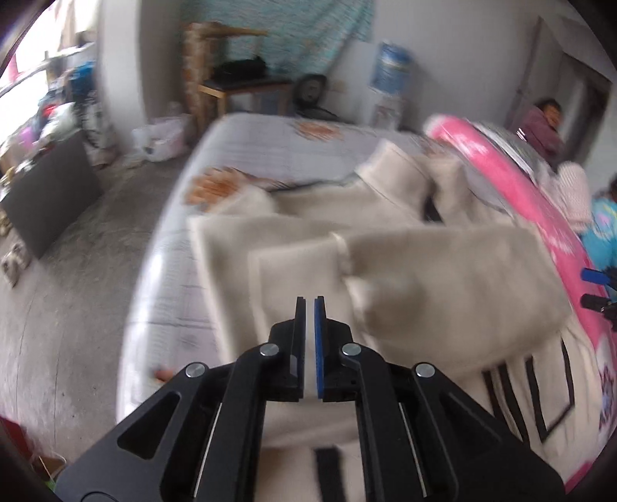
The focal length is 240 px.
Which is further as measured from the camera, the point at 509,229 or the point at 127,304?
the point at 127,304

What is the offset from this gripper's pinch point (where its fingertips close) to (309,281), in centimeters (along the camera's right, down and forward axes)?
(-0.1, -0.9, 3.7)

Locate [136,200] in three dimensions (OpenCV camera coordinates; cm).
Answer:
(-82.6, -21.3, 89.0)

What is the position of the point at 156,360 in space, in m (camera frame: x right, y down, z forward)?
(-0.112, 0.083, 0.130)

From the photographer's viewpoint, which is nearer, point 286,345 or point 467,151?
point 286,345

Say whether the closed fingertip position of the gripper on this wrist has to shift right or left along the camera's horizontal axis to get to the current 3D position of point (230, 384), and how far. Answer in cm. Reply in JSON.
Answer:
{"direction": "left", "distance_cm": 2.3}

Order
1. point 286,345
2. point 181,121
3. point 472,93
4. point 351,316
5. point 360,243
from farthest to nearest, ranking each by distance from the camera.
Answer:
point 472,93, point 181,121, point 360,243, point 351,316, point 286,345

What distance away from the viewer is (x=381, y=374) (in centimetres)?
6.3

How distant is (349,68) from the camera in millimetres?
1419

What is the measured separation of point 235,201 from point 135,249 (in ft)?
2.595

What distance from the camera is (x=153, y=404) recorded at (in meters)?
0.046

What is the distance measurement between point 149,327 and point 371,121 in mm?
1851

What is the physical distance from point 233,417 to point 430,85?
2252mm

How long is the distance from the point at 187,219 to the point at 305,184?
0.448 feet

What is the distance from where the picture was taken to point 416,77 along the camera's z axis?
142.7 centimetres

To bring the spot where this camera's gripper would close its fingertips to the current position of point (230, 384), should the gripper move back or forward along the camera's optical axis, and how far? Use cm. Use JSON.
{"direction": "back", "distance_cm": 7.2}

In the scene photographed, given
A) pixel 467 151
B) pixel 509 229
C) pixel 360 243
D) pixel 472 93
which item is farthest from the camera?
pixel 472 93

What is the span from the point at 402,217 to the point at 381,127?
168.9 centimetres

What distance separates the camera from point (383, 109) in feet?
4.901

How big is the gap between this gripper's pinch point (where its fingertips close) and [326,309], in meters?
0.031

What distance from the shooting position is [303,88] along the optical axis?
131.0 cm

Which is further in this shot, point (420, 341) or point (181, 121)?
point (181, 121)

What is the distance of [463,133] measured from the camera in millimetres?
551

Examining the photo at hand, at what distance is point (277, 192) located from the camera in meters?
0.245

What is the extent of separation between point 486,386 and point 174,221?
343mm

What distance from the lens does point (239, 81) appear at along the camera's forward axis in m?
0.930

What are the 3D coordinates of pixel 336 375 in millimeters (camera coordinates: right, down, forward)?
(9, 43, 70)
